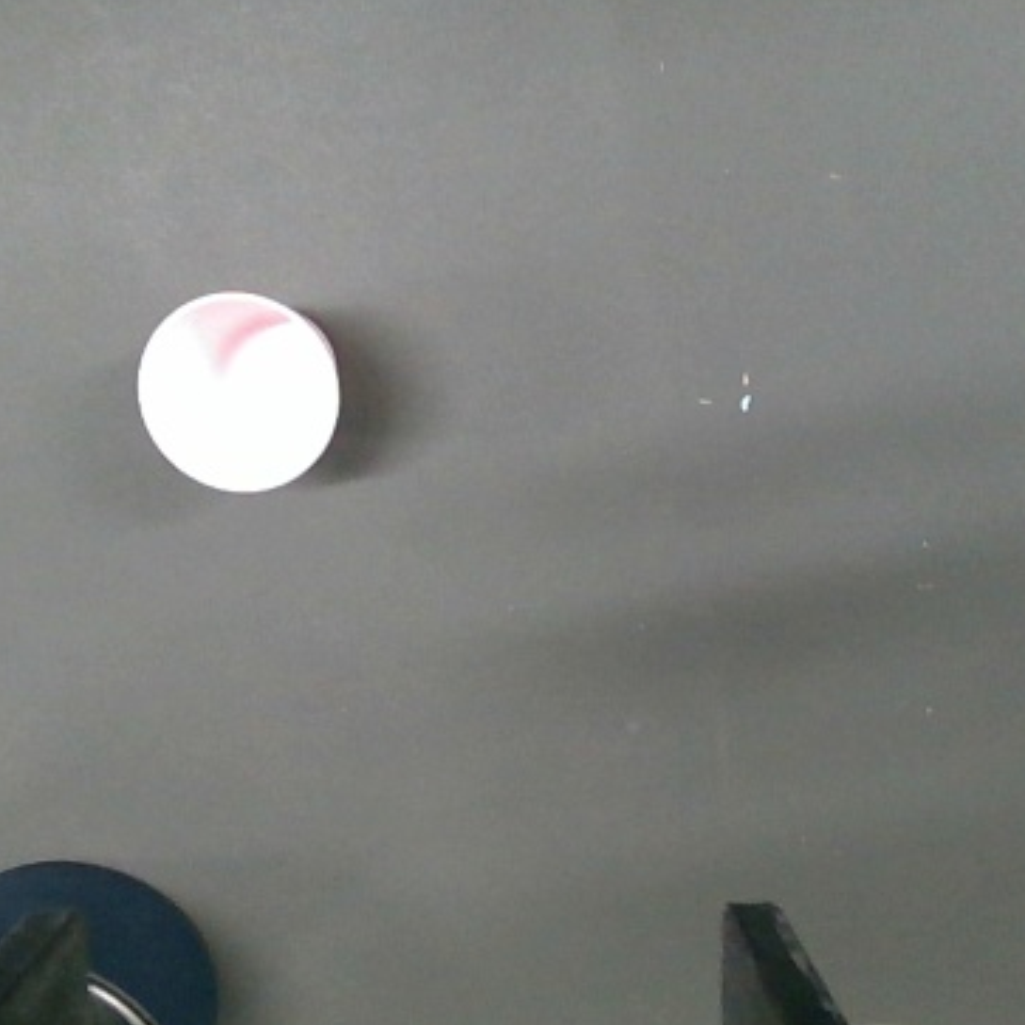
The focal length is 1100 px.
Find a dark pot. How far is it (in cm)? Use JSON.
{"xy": [153, 955], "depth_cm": 53.6}
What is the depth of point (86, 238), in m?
0.481
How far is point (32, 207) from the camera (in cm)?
47.8
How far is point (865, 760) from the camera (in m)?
0.552
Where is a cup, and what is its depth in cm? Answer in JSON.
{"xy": [241, 393], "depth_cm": 46.3}
